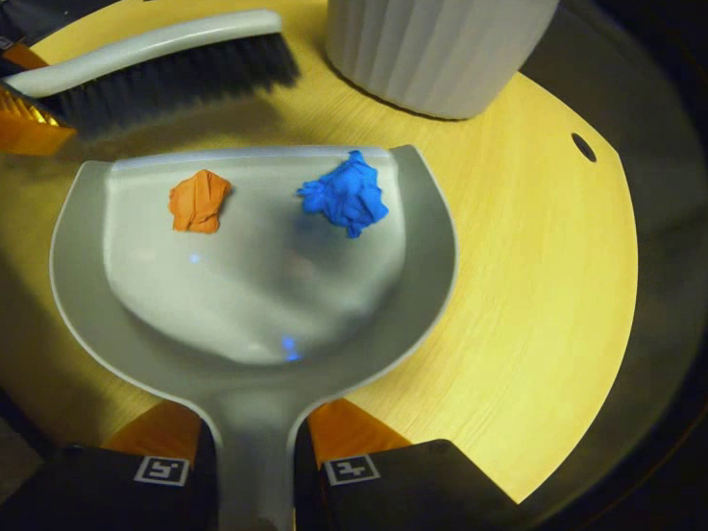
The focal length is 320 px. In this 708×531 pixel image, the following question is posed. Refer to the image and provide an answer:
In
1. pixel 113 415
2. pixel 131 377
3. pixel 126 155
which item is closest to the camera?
pixel 131 377

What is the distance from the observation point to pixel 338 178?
0.552ft

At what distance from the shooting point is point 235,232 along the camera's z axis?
6.22 inches

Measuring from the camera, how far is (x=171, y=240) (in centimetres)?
14.7

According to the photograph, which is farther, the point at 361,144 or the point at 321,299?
the point at 361,144

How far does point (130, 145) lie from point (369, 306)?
231 mm

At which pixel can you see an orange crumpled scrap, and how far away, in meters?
(199, 201), 0.149 meters

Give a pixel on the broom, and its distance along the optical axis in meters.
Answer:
[173, 69], 0.095 meters

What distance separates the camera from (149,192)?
0.146 metres

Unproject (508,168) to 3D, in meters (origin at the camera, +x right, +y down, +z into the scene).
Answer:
(0.159, -0.098, 0.259)

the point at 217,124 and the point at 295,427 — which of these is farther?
the point at 217,124

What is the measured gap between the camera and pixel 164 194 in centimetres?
14.9

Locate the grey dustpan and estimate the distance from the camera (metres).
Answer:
(251, 307), 0.152 metres

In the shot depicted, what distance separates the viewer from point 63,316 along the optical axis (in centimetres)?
8.2

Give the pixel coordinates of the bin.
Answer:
[428,21]

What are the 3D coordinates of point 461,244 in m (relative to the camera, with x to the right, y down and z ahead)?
(0.080, -0.016, 0.215)

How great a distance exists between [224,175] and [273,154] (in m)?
0.033

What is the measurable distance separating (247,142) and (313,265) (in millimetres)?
126

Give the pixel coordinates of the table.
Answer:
(530, 280)

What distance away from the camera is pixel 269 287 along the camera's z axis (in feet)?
0.515

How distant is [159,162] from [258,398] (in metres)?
0.155

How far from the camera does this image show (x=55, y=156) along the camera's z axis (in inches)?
6.20
